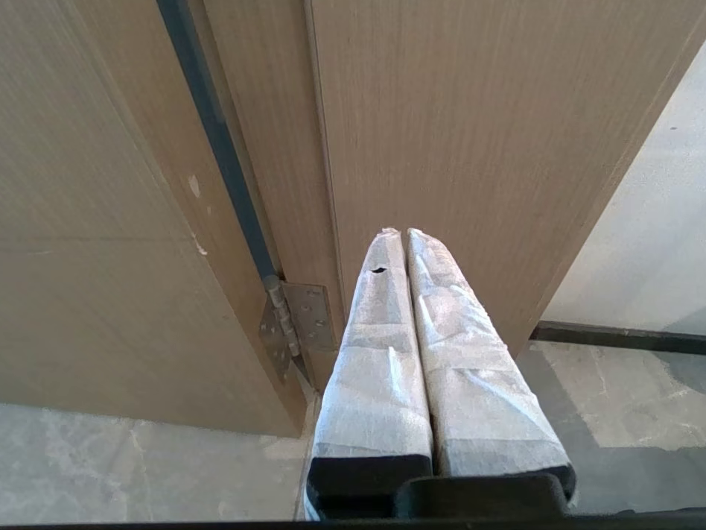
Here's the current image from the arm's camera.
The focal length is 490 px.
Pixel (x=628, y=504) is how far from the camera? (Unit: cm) 65.9 cm
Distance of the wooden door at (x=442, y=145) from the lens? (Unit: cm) 29.6 cm
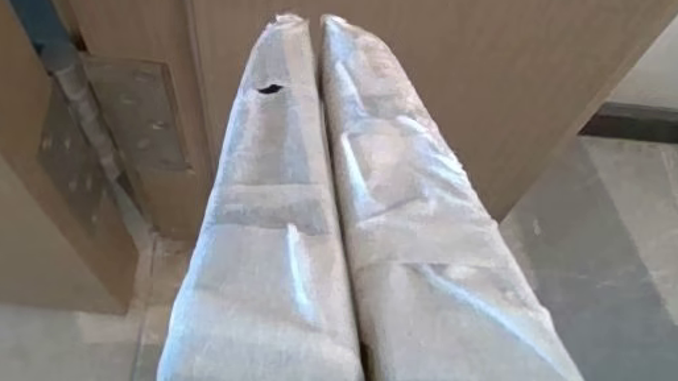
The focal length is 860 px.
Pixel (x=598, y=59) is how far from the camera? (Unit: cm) 35.9 cm
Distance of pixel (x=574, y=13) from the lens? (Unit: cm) 32.7 cm
